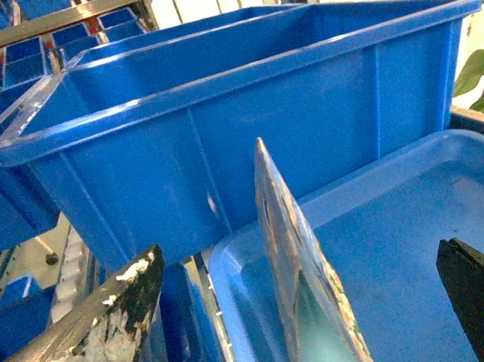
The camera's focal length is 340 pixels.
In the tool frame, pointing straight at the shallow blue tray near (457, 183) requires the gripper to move down.
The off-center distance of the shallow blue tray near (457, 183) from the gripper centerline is 19 centimetres right.
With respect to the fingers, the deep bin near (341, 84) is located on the right.
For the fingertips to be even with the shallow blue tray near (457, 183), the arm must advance 23 centimetres.
